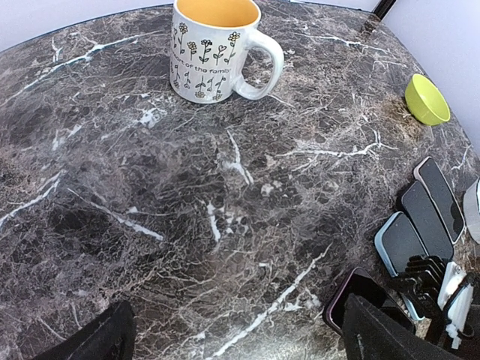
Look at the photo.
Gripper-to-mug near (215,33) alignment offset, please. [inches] 0.8 in to the left, 4.9 in up
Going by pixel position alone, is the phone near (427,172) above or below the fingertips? above
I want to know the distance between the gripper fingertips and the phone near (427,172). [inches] 16.3 in
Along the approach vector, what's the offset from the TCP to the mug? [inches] 6.9 in
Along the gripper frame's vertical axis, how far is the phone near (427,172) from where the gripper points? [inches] 1.6 in down
